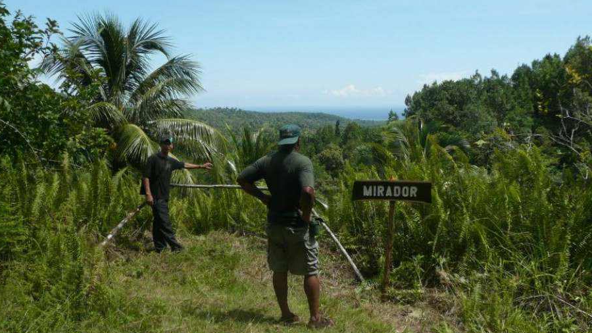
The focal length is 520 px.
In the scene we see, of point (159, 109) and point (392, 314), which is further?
point (159, 109)

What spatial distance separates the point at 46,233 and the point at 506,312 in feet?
15.3

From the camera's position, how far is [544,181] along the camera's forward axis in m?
6.57

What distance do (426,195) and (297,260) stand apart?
1.64m

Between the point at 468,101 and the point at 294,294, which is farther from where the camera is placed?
the point at 468,101

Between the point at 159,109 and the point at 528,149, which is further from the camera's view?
the point at 159,109

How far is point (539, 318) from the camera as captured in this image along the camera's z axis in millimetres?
5106

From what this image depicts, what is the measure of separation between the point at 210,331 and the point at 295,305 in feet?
4.44

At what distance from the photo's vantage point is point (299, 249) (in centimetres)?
473

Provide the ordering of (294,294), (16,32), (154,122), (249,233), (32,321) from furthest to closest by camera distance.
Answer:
1. (154,122)
2. (249,233)
3. (16,32)
4. (294,294)
5. (32,321)

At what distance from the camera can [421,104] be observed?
146 ft

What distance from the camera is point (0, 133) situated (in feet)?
22.1

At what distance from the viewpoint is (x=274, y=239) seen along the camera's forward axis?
4807 millimetres

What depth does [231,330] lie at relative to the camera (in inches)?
177

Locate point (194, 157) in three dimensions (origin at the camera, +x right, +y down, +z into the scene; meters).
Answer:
(-3.60, -0.31, 18.52)

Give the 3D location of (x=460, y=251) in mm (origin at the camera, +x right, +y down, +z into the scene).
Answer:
(1981, 1021, 6342)

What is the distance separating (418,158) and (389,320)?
144 inches

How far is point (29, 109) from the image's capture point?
6.94 meters

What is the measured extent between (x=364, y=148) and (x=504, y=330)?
20.3m

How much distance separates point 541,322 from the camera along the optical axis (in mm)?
4992

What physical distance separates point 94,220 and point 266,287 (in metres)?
2.62

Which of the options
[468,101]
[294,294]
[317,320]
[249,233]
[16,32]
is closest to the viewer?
[317,320]

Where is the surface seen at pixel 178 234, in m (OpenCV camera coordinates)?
(-1.86, 1.08, 8.28)
